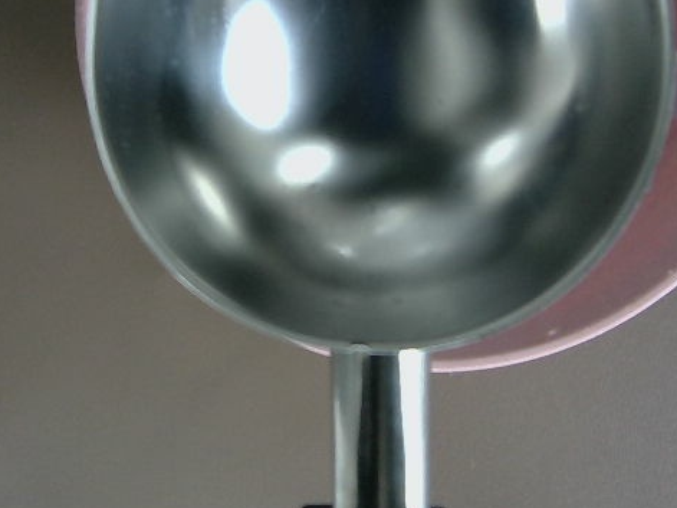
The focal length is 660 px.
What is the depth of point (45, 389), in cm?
30.0
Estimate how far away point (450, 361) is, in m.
0.18
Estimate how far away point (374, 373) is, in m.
0.10
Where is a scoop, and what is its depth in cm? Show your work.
Location: (377, 59)
Edge pixels: (111, 182), (648, 182)
Apparent span = 648 - 111 = 537 px
Actual span: about 10.0 cm
Depth = focal length * actual span / apparent span = 660 * 10.0 / 537 = 12.3 cm
